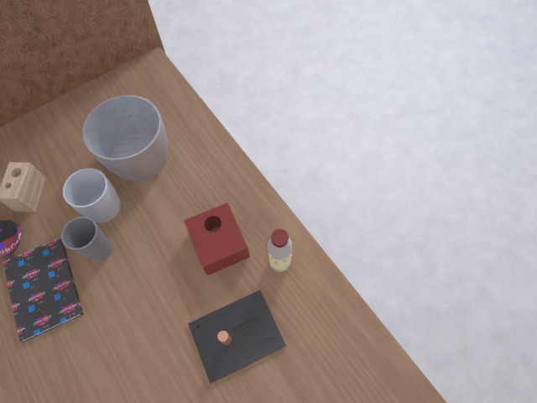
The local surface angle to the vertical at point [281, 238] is 89 deg.
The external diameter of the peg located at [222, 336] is 1.8 centimetres.
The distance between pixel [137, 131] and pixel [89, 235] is 27.5 centimetres.
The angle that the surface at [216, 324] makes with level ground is 0 deg.
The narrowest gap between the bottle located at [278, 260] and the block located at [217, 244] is 3.9 centimetres.
